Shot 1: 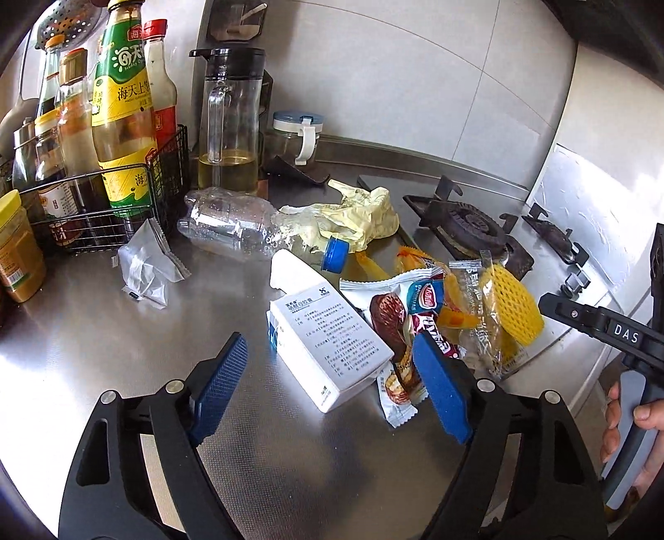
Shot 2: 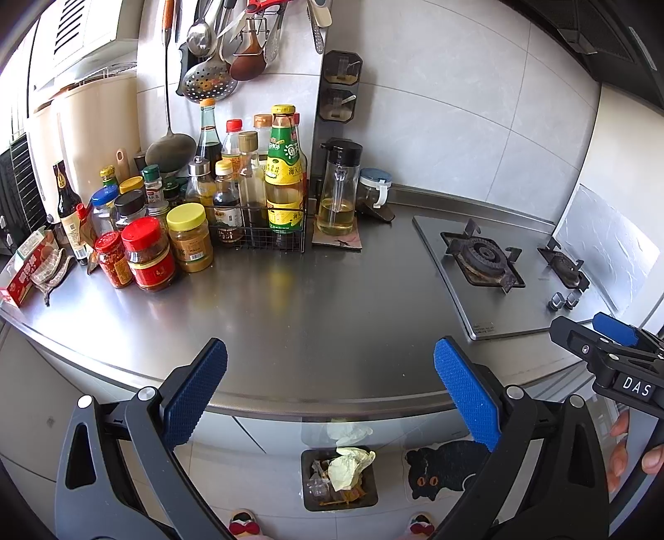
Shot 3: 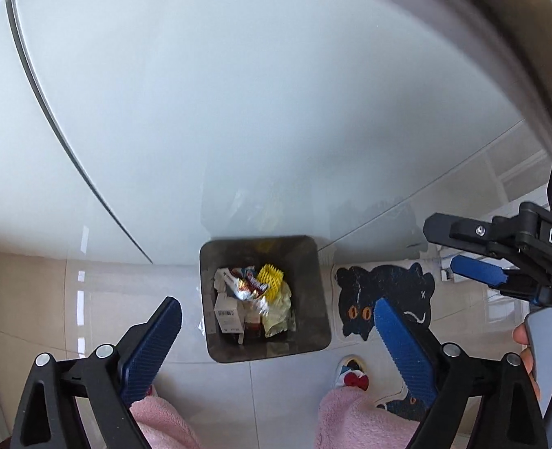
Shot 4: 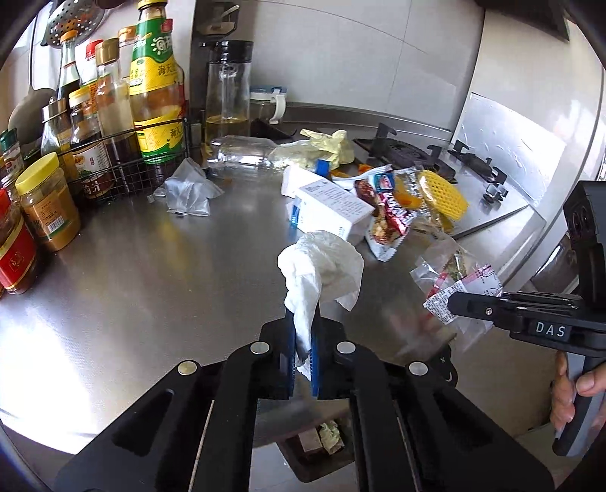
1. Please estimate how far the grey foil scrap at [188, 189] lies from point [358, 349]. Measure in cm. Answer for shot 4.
22.9
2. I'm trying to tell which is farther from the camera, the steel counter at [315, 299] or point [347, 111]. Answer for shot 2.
point [347, 111]
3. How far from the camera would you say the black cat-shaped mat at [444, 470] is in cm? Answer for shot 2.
77.0
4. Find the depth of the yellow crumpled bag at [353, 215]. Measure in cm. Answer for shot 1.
21.2
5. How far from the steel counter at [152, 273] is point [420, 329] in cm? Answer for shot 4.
25.0
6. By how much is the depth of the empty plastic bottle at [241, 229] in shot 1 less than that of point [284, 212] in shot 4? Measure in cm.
7.0
